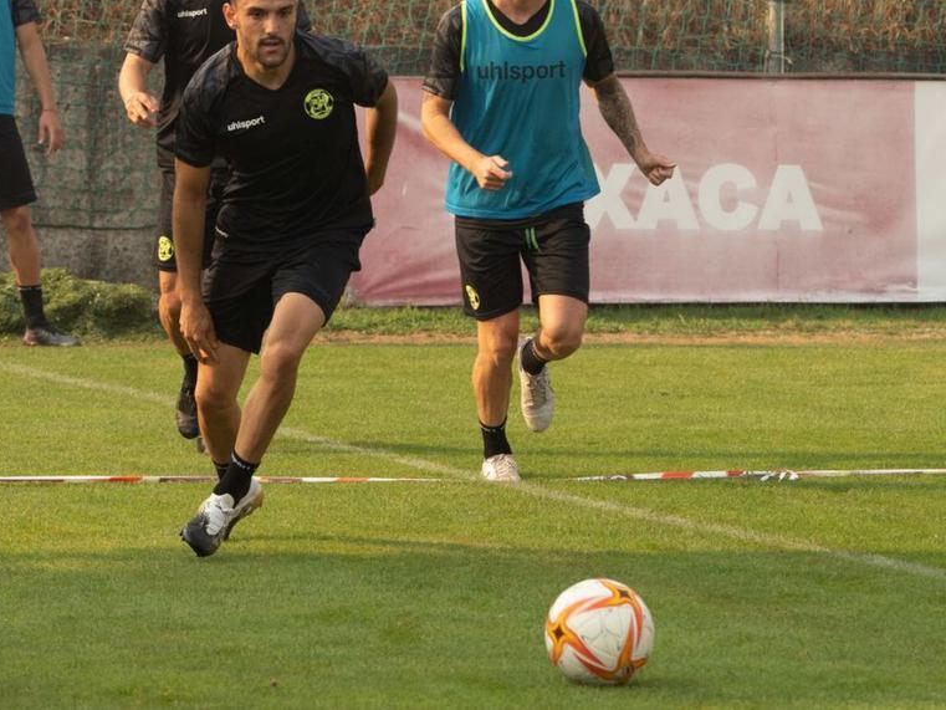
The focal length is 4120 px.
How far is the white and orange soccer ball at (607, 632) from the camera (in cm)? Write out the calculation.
Opposite edges: (543, 632), (656, 632)
Real span: about 26.1 cm
Span in the image = 656 - 543 = 113 px
Depth = focal length * real span / span in the image = 4120 * 26.1 / 113 = 951.6 cm
